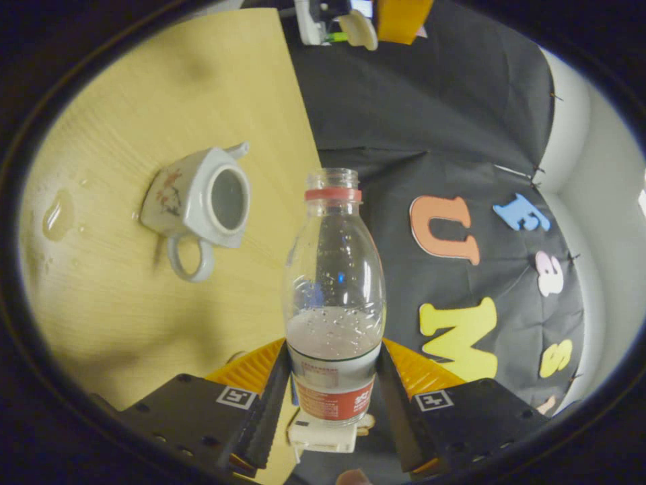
(1) Distance from the surface at (483,126) to the surface at (333,285)? No need to be exact.
Solution: 1302 mm
(2) Depth reading at the surface at (483,126)? No need to be exact.
Solution: 780 mm
(3) the surface at (317,98) vs the surface at (264,363), which is further away
Solution: the surface at (317,98)
(4) Is the surface at (439,281) nearer to the camera than the surface at (333,285), or the other way round?
Solution: the surface at (333,285)
(5) Please report the distance between the lens and the surface at (307,276). No need to be exact.
Solution: 100 mm
(6) What depth would a depth sensor at the camera report for the surface at (348,156)? No need to be exact.
Solution: 856 mm
